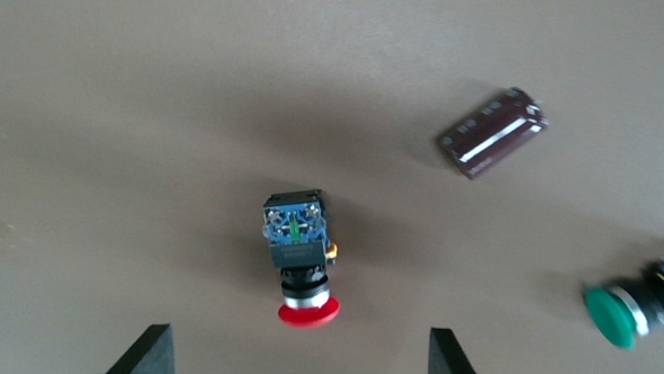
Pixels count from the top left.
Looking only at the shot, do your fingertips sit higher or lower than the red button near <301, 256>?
lower
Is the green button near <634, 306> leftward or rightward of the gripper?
right
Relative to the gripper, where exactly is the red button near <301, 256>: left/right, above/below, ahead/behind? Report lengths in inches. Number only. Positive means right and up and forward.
(0, 0, 4)
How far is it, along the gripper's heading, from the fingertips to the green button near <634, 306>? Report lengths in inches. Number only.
4
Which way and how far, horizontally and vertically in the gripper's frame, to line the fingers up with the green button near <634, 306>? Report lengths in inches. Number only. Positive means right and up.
(8, -1)
